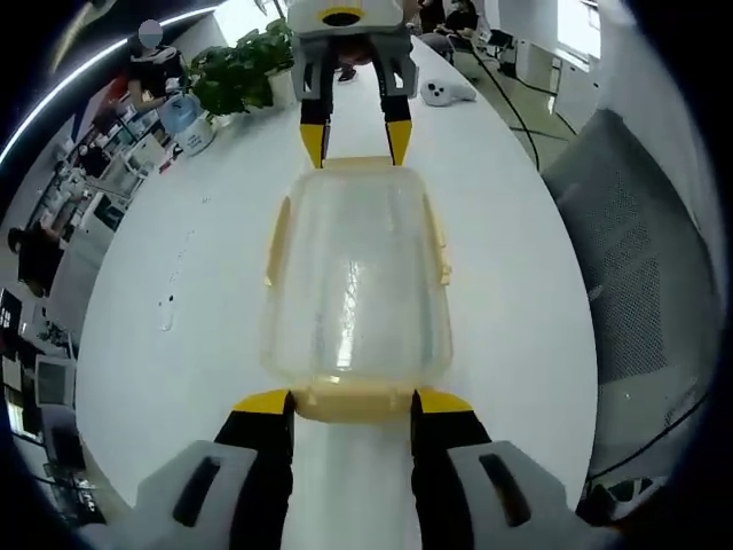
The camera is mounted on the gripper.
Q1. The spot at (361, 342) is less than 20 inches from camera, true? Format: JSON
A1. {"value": true}

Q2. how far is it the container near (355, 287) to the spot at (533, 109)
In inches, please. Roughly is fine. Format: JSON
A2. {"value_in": 122}

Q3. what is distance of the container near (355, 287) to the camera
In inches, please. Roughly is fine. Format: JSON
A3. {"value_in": 8}

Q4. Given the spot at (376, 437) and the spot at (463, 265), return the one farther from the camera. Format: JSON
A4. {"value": "spot at (463, 265)"}

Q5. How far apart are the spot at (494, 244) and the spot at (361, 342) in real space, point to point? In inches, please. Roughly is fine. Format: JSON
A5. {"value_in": 7}

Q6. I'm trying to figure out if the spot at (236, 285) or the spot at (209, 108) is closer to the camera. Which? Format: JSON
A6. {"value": "spot at (236, 285)"}

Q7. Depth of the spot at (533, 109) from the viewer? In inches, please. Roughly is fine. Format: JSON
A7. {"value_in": 67}

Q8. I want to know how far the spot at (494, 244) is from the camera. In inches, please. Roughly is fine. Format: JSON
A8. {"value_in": 10}

